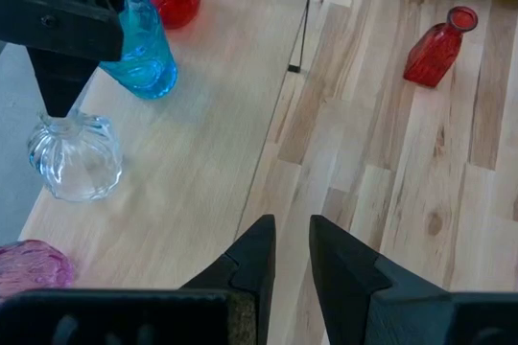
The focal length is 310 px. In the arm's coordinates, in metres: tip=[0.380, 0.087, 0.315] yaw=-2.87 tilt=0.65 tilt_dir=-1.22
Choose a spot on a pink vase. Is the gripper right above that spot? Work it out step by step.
Pink vase: pixel (7, 278)
Going straight down, the gripper lands at: (290, 260)
Offset right in the picture ≈ -0.207 m
Offset up in the picture ≈ -0.020 m
Picture right, in the arm's axes = (cos(yaw), sin(yaw)) = (cos(-2.87), sin(-2.87)) = (-0.963, -0.268)
Picture up, in the arm's axes = (-sin(yaw), cos(yaw)) = (0.268, -0.963)
Move = offset right × picture right + offset up × picture up = -0.207 × (-0.963, -0.268) + (-0.020) × (0.268, -0.963) = (0.194, 0.075) m
Target = tip + move = (0.380, 0.087) + (0.194, 0.075) = (0.574, 0.162) m
Length of the move = √(0.194² + 0.075²) = 0.208 m
Lined up (within 0.02 m)? 0.208 ≥ 0.02, so no
